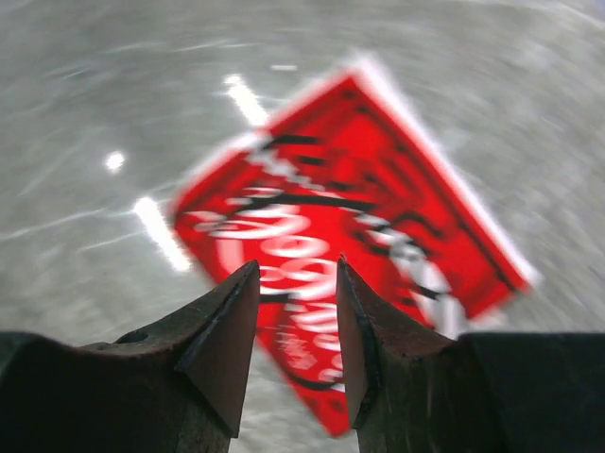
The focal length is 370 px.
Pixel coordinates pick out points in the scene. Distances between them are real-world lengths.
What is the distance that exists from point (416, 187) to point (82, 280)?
0.997ft

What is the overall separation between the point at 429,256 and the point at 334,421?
159 millimetres

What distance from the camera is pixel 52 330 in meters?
0.328

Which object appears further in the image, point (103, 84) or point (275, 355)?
point (103, 84)

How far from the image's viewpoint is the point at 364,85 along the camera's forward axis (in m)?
0.318

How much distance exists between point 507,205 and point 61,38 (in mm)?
429

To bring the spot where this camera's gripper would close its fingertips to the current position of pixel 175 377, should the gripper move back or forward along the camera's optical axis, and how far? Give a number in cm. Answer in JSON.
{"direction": "back", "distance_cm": 9.0}

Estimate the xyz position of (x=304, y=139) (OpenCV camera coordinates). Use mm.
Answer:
(-4, -71, 308)

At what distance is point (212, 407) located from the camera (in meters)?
0.080

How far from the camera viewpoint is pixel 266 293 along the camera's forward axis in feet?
0.983

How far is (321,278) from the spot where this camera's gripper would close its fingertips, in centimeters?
15.3

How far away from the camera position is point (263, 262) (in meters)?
0.300

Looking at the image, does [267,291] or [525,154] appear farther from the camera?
[525,154]

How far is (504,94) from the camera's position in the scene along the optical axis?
13.26 inches

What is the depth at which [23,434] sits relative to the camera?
0.110 feet

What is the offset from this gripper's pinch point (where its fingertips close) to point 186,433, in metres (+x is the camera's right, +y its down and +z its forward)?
(-0.018, 0.021, -0.079)

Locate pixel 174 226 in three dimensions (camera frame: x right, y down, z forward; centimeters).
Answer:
(-11.3, 0.2, 30.8)

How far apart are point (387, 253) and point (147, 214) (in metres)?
0.212

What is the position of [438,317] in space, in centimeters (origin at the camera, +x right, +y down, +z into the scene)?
(10.8, 7.9, 31.4)

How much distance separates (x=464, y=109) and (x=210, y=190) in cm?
23.7

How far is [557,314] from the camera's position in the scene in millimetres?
337

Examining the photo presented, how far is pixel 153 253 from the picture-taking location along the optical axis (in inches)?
12.99

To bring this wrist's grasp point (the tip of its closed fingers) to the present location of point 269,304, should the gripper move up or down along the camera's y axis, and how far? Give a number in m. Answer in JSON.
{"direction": "down", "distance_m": 0.046}

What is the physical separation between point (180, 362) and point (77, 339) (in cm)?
33.4

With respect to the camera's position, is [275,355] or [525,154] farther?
[525,154]
